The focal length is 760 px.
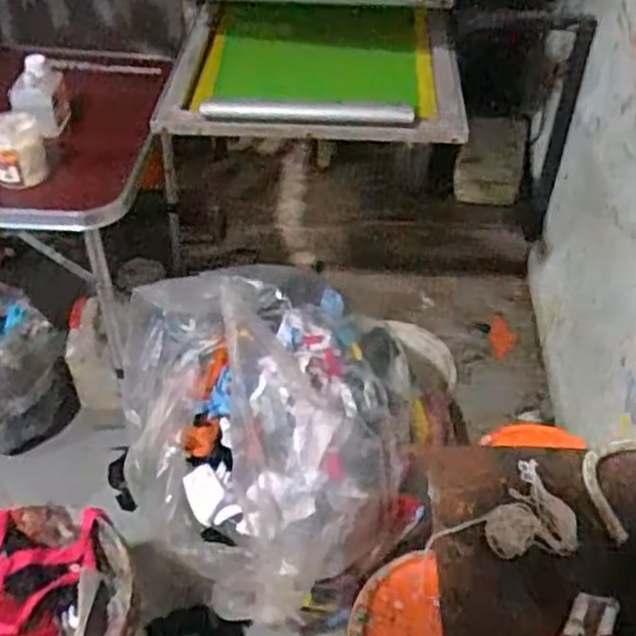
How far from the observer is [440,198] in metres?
2.06

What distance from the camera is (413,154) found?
1.99m

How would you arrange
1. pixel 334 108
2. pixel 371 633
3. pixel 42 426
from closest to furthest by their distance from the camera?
pixel 371 633
pixel 334 108
pixel 42 426

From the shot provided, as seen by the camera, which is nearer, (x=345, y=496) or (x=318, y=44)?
(x=345, y=496)

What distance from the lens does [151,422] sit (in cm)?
143.7

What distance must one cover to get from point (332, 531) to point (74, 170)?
798mm

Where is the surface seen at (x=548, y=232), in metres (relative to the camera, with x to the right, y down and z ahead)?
(0.616, -0.229, 1.995)

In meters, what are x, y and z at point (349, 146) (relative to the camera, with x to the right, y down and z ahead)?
(0.086, -0.462, 2.003)

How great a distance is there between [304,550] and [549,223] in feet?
3.82

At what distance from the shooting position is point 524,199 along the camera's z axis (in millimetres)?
1991

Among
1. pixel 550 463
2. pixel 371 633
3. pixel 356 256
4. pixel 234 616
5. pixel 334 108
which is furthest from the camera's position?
pixel 356 256

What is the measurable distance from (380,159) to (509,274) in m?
0.49

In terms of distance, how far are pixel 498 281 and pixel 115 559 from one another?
4.315 ft

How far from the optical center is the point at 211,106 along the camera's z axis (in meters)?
1.25

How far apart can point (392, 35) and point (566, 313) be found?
0.79 meters

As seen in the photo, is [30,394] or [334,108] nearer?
[334,108]

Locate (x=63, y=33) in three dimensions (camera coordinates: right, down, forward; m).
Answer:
(-0.603, -0.675, 1.751)

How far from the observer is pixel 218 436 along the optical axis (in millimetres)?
1400

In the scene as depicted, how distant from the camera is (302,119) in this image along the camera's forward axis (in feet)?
4.00

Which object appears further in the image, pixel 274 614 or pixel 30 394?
pixel 30 394

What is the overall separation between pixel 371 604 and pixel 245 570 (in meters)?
0.41

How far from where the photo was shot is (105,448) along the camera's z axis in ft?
5.67

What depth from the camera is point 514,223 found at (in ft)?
6.71
